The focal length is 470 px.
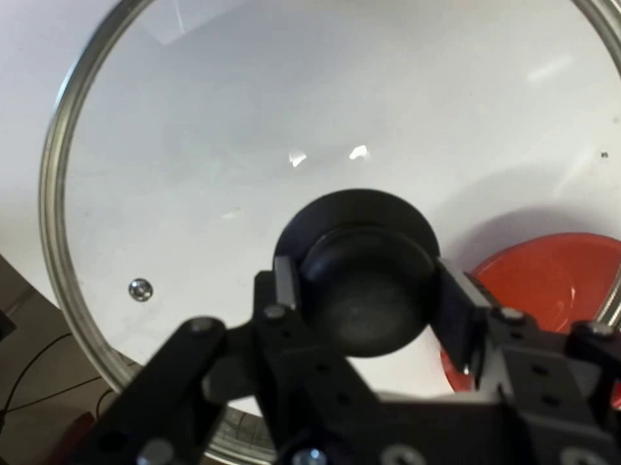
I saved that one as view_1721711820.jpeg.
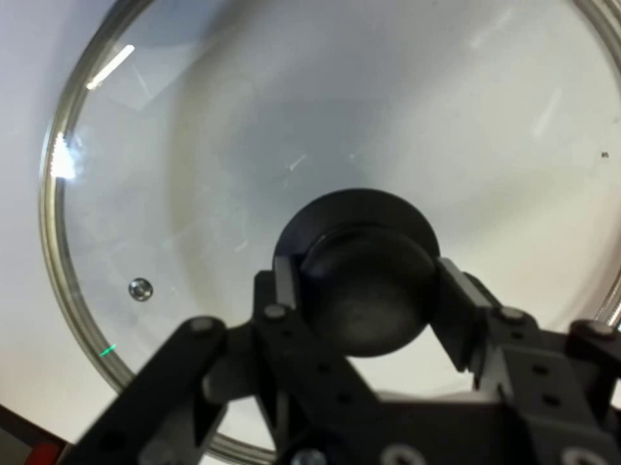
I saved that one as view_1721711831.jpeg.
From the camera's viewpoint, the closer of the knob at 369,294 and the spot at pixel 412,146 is the knob at 369,294.
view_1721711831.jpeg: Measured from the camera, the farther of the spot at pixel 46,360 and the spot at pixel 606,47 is the spot at pixel 46,360.
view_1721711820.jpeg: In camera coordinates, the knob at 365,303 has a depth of 15.6 cm.
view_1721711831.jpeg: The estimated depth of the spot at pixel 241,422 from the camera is 28.4 cm.
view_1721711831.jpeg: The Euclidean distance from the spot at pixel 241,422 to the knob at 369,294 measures 17.6 cm.
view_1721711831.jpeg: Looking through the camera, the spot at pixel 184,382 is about 9.6 cm away.
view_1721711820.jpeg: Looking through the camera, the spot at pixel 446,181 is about 39.8 cm away.
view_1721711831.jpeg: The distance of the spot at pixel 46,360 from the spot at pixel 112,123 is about 14.7 cm.
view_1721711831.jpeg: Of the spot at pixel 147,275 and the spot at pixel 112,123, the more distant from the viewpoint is the spot at pixel 147,275.
